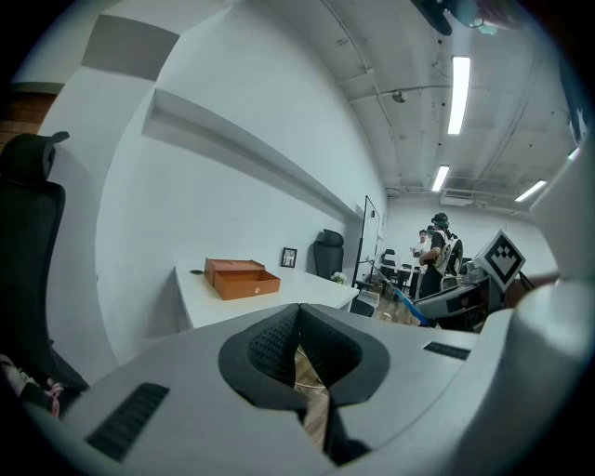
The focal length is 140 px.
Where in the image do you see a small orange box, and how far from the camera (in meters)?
(240, 277), 0.642 meters

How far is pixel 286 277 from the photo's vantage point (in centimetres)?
91.4

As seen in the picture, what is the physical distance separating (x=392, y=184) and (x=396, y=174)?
753 mm

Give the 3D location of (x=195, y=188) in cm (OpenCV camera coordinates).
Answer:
(-58.2, -27.5, 64.8)

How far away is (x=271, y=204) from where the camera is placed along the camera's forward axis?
108.0cm

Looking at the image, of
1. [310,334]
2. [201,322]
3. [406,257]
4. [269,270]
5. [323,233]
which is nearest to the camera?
[310,334]

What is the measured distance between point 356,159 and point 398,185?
11.357ft

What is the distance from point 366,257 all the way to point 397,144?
9.644 feet

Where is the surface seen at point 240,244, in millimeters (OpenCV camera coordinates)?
(-410, 49, 908)

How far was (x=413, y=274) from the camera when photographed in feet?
10.135

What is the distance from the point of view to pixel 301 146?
102.3 centimetres

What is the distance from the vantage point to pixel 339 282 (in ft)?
5.159

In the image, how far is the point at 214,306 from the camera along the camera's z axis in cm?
39.1

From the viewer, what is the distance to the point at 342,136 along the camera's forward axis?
1.612m

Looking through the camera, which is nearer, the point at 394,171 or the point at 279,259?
the point at 279,259

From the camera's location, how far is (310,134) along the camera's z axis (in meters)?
1.101

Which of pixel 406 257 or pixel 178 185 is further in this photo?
pixel 406 257

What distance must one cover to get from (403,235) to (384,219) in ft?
3.219
